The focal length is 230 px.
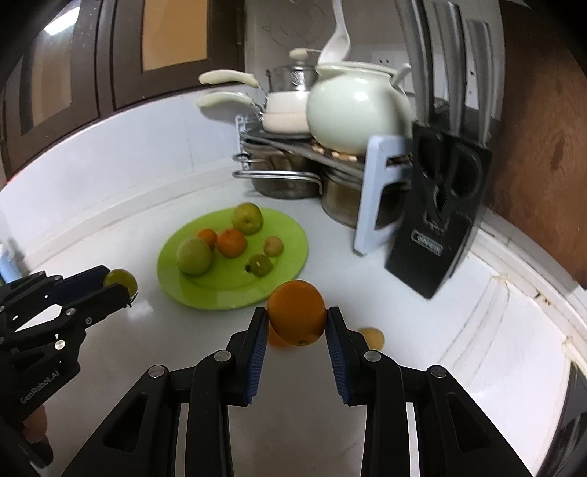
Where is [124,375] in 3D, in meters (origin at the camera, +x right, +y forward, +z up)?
(-0.192, 0.168, -0.137)

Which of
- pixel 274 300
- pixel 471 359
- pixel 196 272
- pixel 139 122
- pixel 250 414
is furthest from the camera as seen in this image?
pixel 139 122

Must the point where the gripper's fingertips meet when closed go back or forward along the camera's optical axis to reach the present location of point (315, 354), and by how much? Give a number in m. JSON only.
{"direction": "forward", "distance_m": 0.080}

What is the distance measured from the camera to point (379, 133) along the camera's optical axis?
0.772 ft

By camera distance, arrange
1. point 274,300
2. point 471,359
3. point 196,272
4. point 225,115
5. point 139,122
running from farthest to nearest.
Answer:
1. point 225,115
2. point 139,122
3. point 196,272
4. point 471,359
5. point 274,300

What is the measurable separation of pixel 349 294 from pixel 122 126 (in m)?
0.564

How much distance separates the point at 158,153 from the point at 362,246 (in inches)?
19.21

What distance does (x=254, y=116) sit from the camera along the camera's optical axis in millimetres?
470

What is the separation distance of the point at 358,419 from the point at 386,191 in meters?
0.300

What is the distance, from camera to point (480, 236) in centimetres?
30.4

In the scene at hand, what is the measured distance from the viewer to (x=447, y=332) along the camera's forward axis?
0.215 metres

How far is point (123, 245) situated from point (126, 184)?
171 millimetres

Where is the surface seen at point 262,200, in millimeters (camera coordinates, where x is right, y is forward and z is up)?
(-74, 469, 110)

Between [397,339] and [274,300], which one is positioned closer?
[274,300]

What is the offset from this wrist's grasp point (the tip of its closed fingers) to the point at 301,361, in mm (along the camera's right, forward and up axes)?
(3, 74, -71)

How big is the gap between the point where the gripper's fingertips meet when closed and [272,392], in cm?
10.7

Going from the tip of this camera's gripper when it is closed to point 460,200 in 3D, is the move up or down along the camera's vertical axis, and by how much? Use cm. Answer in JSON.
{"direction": "up", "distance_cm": 8.5}

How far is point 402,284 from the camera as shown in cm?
27.8

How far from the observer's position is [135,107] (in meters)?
0.329

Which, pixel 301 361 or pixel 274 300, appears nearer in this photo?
pixel 274 300

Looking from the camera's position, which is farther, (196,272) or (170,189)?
(170,189)

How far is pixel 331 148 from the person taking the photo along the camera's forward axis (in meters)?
0.290

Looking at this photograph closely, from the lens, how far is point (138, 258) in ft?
1.055

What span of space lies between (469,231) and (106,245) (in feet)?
1.998

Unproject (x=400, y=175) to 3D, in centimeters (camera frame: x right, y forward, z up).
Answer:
(13.6, 26.3, 10.1)

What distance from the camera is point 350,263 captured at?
1.026 ft

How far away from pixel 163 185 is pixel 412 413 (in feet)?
2.012
